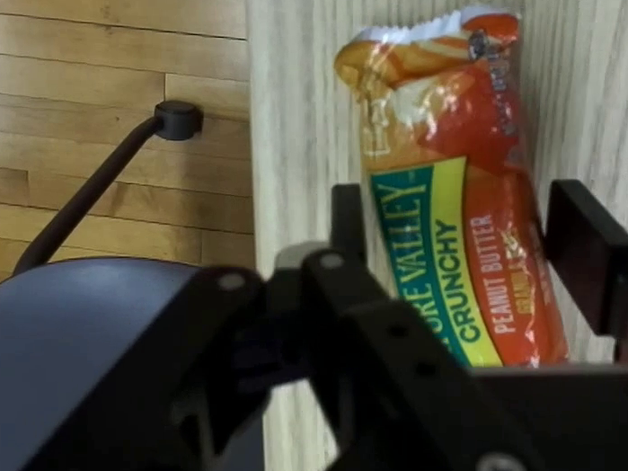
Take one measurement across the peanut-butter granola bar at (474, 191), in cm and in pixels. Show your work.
Physical size ≈ 4.0 cm
Opposite edges: (374, 206), (532, 183)
Apparent size = √((532 - 374)² + (206 - 183)²) = 160 px
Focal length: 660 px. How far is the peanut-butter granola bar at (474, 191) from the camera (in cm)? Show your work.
Depth = focal length × physical size / apparent size = 660 × 4.0 / 160 = 16.5 cm
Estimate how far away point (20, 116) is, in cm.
96.9
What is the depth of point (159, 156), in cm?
97.0
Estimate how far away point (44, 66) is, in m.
0.94
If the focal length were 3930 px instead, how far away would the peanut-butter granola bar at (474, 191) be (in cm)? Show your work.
Depth = focal length × physical size / apparent size = 3930 × 4.0 / 160 = 98.2 cm
